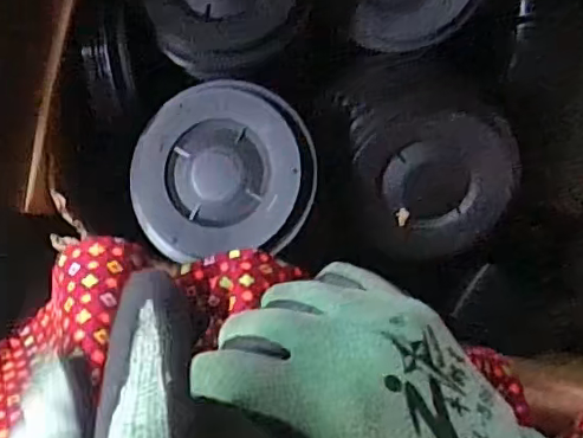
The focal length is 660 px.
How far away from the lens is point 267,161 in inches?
16.35

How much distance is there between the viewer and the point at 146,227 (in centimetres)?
42.9

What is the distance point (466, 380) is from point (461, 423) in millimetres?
18

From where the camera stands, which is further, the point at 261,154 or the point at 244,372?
the point at 261,154

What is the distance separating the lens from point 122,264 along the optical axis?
34.7 centimetres

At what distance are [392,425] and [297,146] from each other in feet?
0.780

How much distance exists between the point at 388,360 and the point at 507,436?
46 mm

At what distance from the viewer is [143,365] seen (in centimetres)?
16.2

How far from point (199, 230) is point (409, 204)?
148mm

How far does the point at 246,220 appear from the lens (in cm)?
41.8

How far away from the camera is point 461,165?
0.461 m

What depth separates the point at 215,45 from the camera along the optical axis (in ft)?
1.448

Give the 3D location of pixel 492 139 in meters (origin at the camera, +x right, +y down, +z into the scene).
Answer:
(0.131, -0.054, 0.453)

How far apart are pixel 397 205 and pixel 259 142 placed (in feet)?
0.369

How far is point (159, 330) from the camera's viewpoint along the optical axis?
0.559ft

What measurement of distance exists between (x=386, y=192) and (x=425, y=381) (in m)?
0.263

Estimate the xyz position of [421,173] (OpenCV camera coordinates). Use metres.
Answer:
(0.087, -0.032, 0.462)

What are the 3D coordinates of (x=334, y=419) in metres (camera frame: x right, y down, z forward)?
(0.011, 0.055, 0.192)

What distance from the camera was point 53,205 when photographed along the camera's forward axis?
405mm
